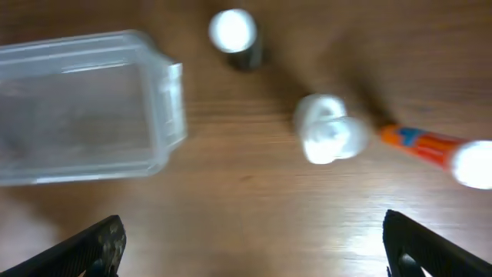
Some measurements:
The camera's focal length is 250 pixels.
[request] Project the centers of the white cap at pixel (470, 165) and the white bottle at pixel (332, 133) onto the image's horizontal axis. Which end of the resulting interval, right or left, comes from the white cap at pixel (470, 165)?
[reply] right
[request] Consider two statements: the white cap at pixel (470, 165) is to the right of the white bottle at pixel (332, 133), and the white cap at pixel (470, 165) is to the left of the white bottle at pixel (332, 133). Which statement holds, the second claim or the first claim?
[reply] the first claim
